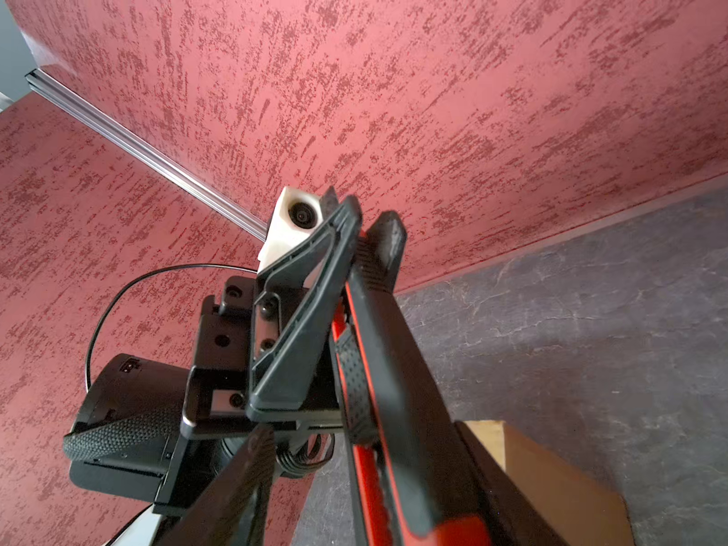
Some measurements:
The red-and-black utility knife at (396, 378) sits 3.1 inches from the camera.
The distance between the lens and pixel (610, 274) is 15.3 inches.
Pixel (198, 160) appears at a camera distance of 27.5 inches.
distance from pixel (610, 274) to the red-and-black utility knife at (396, 378) is roughly 16.8 inches
The real-world distance between pixel (129, 421) and pixel (86, 499) is approximately 24.7 inches.
Pixel (198, 160) and pixel (52, 286) sit about 14.7 inches from each other.
Of pixel (415, 173) and pixel (264, 38), the more remote from the camera is pixel (415, 173).
